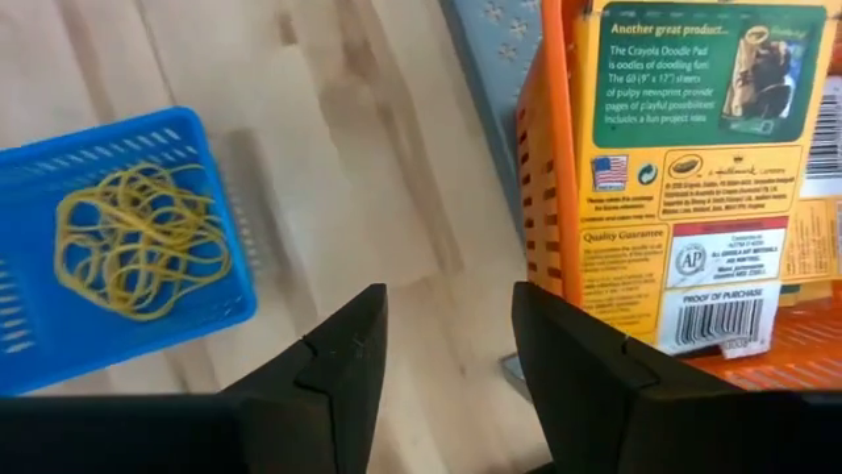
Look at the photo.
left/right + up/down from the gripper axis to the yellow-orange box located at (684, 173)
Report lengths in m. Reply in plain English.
In the gripper's own frame, pointing the fingers straight at the yellow-orange box located at (684, 173) calls for a shift of 0.069 meters right and 0.028 meters up.
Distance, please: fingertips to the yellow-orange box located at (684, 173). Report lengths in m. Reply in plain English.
Around 0.081 meters to the yellow-orange box located at (684, 173).
